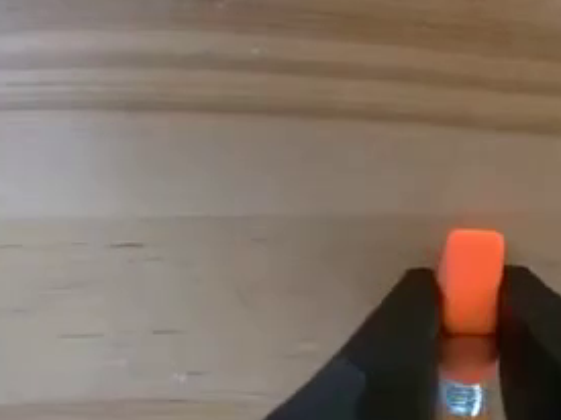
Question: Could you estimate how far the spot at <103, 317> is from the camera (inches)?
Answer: roughly 4 inches

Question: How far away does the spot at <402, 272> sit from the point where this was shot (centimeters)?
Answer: roughly 10 centimeters

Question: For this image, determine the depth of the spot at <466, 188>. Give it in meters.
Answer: roughly 0.09 meters

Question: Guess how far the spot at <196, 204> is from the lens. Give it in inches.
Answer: roughly 4 inches

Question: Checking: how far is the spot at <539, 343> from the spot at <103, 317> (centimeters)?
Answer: roughly 7 centimeters

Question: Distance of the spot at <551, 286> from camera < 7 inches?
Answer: yes

